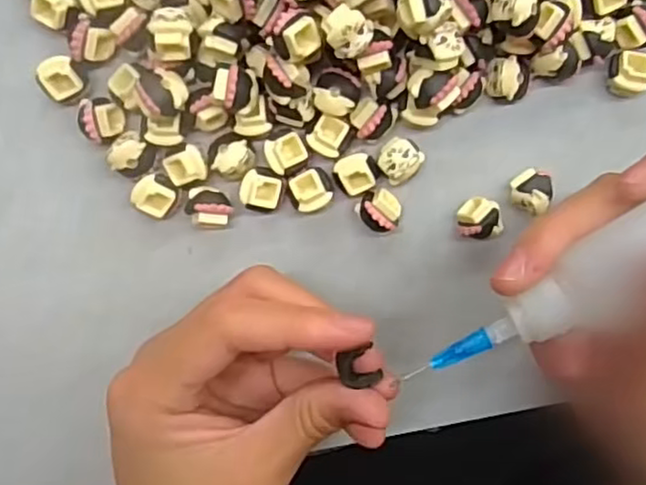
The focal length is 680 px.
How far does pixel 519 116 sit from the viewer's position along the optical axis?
9.83 inches

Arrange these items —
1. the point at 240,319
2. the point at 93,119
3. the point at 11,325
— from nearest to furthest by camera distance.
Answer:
the point at 240,319
the point at 93,119
the point at 11,325

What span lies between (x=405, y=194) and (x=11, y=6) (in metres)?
0.160

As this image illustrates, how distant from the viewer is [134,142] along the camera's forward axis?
0.250 m

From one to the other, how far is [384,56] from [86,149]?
118 millimetres

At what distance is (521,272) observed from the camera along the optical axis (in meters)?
0.180

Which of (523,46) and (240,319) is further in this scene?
(523,46)

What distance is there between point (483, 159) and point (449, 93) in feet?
0.129

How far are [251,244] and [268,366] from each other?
0.047 meters

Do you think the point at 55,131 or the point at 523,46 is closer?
the point at 523,46

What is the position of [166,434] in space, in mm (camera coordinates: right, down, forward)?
(-47, 58, 215)

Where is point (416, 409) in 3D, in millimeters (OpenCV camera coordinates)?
(38, 66, 269)

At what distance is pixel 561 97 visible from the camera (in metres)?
0.247

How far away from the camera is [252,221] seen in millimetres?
264

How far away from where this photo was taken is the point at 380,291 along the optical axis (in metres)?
0.266

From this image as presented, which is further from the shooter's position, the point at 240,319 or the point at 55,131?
the point at 55,131

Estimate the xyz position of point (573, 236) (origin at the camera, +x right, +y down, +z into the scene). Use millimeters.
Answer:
(69, -2, 181)

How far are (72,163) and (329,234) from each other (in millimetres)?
99

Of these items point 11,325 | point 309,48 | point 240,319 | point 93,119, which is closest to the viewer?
point 240,319

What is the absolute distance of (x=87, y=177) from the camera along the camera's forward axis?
26.4 cm

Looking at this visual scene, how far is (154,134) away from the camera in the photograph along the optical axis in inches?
9.81

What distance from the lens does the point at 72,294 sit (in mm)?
274

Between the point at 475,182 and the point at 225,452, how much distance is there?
130mm
